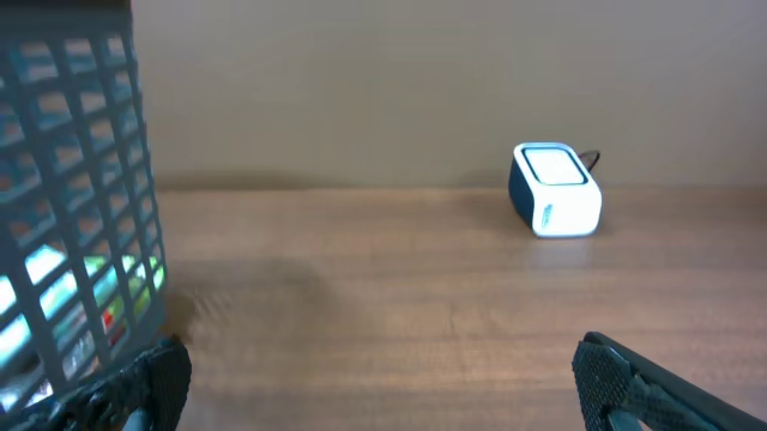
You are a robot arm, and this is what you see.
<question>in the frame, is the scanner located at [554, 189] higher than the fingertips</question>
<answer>yes</answer>
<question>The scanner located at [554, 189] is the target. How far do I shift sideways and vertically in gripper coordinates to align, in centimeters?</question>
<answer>right 21.1, then down 11.0</answer>
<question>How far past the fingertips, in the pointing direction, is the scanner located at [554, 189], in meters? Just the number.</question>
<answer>0.379</answer>
